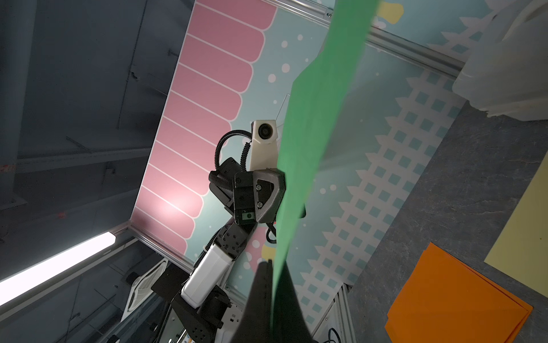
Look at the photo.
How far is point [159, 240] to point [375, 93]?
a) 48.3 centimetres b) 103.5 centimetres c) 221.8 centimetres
b)

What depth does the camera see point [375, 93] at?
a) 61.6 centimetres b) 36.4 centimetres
a)

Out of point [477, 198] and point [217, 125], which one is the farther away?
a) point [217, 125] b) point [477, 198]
a)

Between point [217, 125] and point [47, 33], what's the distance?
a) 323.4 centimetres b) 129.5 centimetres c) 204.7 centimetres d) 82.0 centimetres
c)

